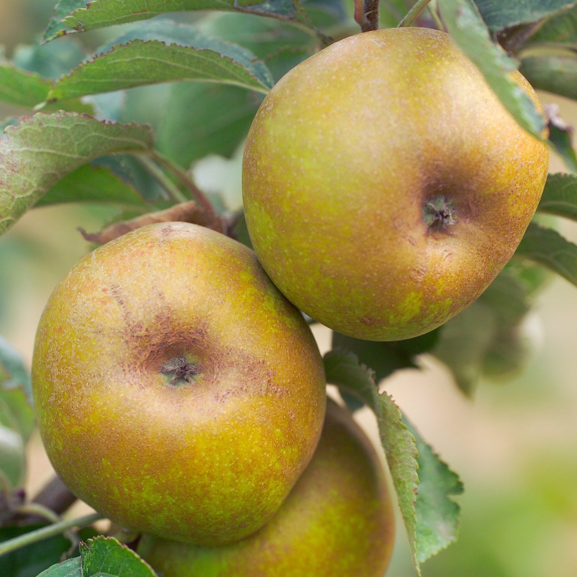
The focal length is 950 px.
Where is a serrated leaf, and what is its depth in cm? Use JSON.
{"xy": [164, 63], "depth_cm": 23.0}
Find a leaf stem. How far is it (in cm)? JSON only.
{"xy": [183, 180], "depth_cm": 26.4}
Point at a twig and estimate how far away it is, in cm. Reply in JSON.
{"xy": [55, 496], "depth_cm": 27.1}
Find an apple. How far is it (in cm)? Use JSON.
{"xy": [177, 384], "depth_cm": 20.5}
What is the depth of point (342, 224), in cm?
19.0
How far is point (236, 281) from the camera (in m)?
0.209
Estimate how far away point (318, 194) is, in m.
0.190
